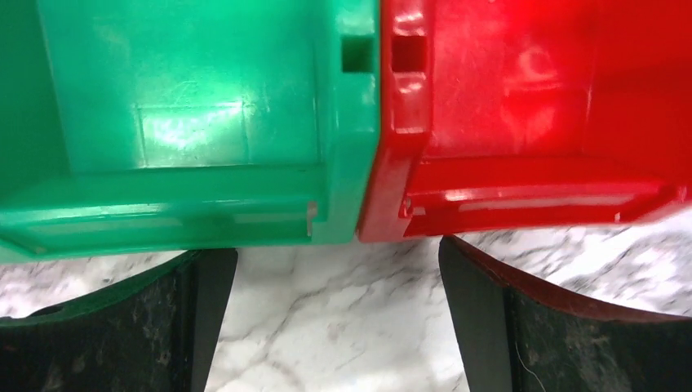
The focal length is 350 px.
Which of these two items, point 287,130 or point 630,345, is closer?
point 630,345

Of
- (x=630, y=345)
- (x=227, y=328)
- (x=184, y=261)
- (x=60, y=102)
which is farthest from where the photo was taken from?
(x=227, y=328)

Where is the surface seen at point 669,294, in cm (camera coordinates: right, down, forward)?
(17.1, 5.1, 18.6)

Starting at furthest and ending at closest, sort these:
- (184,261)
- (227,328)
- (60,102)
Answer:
(227,328), (60,102), (184,261)

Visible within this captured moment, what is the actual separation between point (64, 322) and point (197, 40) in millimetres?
110

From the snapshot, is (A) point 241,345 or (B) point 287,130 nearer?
(B) point 287,130

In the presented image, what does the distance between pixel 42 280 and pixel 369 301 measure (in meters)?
0.144

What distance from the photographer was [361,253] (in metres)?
0.163

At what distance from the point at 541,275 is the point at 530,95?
0.289ft

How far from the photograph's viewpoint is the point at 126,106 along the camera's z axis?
136 millimetres

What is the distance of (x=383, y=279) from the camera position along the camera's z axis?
0.167 metres

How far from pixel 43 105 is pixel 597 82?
218 millimetres

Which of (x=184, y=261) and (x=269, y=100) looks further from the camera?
(x=269, y=100)

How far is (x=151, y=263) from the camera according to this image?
0.506 feet

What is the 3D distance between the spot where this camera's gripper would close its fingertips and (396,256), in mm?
33

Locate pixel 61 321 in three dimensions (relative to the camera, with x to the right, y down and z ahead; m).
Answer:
(-0.050, 0.021, 0.061)

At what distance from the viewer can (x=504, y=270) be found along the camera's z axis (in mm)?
100

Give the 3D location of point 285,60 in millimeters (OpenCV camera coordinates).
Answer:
(-25, -54, 139)

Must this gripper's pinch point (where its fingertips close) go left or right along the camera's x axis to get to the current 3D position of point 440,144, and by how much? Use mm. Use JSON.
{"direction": "right", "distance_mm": 44}

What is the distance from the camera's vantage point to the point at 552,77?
0.149 metres

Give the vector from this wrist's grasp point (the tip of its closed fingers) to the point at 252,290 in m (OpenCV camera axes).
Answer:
(-0.039, 0.023, 0.013)

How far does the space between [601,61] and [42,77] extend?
219mm

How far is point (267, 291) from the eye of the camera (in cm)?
16.3

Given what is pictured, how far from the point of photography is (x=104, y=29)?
13.0 cm

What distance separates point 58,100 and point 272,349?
0.137 m

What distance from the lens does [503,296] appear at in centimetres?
8.6

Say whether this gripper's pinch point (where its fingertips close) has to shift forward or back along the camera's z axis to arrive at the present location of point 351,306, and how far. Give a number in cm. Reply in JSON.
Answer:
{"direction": "forward", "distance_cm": 2.0}
